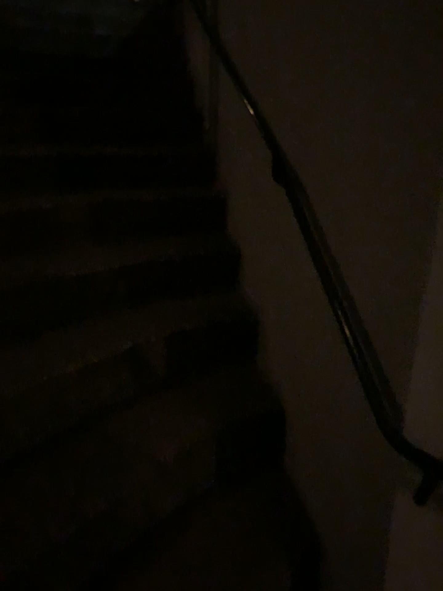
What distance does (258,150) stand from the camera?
180cm

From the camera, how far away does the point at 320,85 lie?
3.85ft

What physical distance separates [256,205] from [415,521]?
3.87 feet

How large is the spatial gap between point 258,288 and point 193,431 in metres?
0.58

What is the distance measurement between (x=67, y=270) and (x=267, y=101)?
34.7 inches

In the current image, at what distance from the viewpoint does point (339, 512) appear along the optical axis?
1178 millimetres

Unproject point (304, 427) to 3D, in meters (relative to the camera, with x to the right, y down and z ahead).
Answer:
(0.24, 0.39, 1.41)

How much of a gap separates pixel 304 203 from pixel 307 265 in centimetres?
18

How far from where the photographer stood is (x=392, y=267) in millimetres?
894

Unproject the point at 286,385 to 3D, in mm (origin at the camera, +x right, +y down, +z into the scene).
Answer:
(200, 295, 1521)

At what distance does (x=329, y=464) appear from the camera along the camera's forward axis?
1.23m

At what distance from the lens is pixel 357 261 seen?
1032 millimetres

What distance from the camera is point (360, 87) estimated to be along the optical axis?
0.99m

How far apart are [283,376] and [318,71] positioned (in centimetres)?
86

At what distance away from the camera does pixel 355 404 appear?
1078 millimetres

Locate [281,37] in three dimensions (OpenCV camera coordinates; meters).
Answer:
(0.18, -0.73, 1.44)

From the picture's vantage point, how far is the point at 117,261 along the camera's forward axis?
1.88 metres
